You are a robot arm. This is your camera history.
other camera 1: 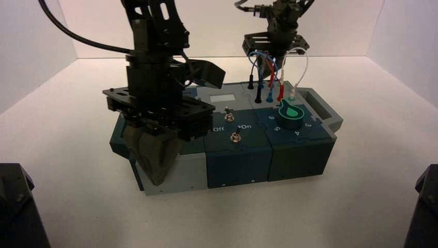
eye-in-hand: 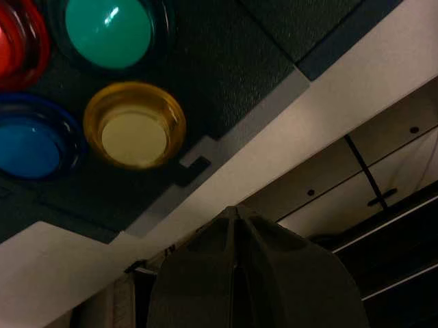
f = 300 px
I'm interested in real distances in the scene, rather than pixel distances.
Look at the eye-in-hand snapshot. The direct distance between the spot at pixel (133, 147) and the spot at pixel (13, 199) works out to 5 centimeters.
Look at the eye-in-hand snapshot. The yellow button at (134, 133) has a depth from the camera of 9 centimeters.
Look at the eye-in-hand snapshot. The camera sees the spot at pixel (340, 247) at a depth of 31 centimeters.
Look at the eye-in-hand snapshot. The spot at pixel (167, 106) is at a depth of 9 centimeters.
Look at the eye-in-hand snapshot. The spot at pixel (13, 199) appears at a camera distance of 11 centimeters.
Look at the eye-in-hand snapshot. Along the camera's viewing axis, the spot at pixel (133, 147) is 9 centimeters out.
